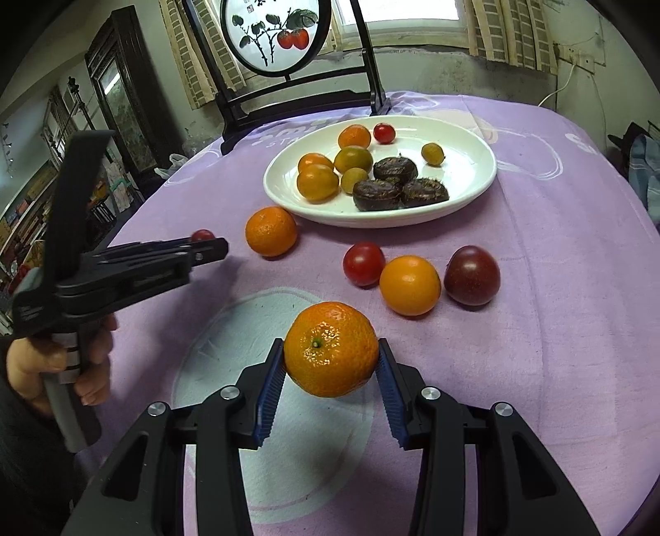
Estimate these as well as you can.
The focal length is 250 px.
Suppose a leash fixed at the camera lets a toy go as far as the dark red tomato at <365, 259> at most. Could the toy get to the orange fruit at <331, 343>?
Yes
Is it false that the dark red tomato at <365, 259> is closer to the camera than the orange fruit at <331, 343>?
Yes
